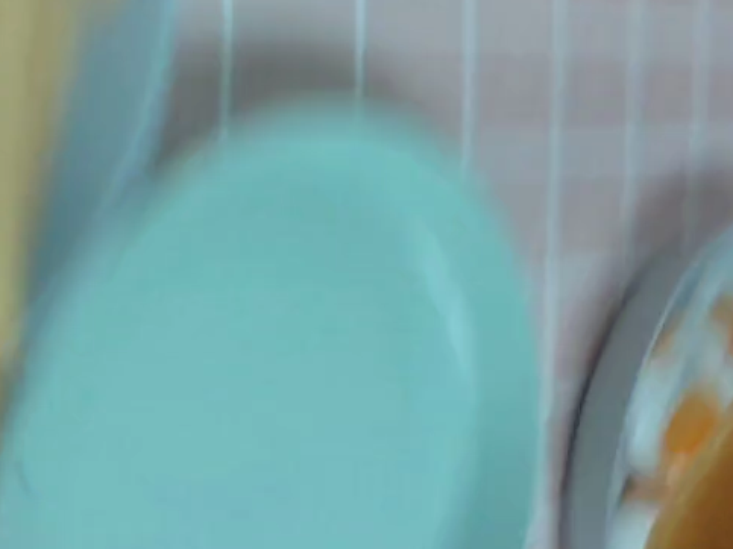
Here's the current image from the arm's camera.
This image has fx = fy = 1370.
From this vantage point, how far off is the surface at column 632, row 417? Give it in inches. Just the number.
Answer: 17.6
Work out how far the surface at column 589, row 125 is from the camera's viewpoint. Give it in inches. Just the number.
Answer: 17.4
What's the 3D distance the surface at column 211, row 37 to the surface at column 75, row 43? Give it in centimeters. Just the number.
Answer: 8.3
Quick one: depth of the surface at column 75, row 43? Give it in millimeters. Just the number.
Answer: 220
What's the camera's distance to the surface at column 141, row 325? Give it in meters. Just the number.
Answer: 0.280
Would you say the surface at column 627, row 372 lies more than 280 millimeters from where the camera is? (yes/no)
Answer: yes
